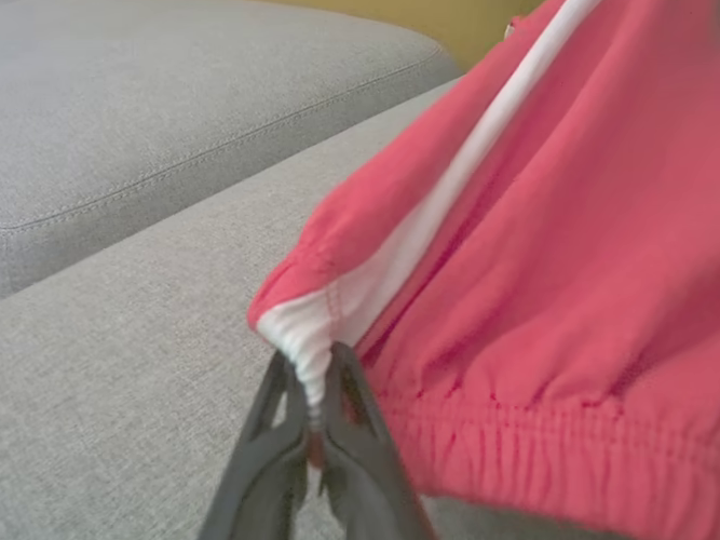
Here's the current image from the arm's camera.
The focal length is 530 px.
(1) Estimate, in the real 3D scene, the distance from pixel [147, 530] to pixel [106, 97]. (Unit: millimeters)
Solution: 465
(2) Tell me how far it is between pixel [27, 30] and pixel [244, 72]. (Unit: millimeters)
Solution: 484
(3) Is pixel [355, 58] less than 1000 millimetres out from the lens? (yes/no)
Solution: Yes.
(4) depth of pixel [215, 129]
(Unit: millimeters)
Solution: 466
